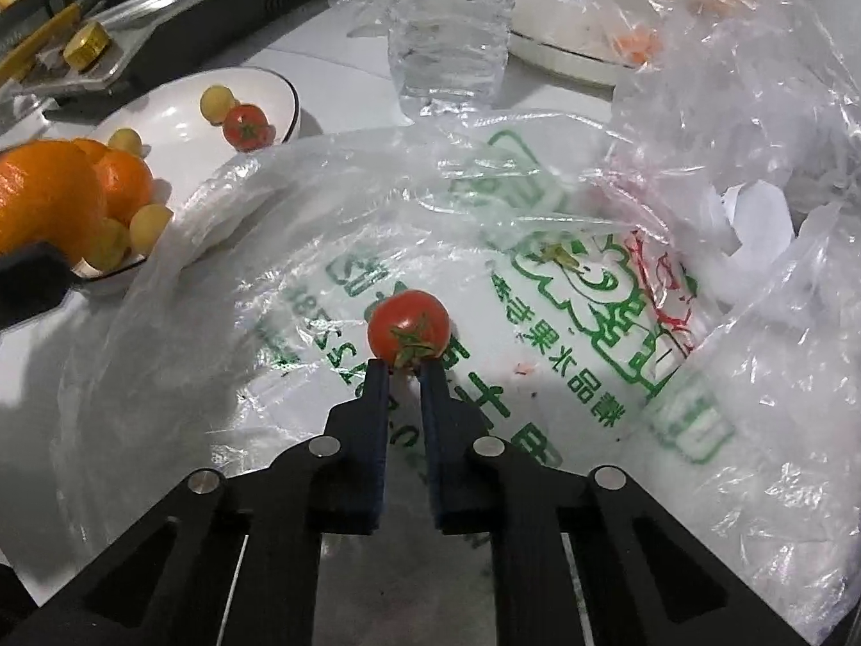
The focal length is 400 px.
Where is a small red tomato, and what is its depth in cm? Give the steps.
Location: (409, 325)
Edges: (369, 345), (447, 312)
Size in pixels = √((447 - 369)² + (345 - 312)²) = 85 px
True size ≈ 2.8 cm
Distance = focal length · true size / size in pixels = 400 · 2.8 / 85 = 13.2 cm
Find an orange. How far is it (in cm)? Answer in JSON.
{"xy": [125, 177], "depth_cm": 15.7}
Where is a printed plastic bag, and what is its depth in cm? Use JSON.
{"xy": [235, 339], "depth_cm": 13.8}
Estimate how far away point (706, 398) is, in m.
0.12
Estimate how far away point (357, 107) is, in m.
0.24
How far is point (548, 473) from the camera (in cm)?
7.0
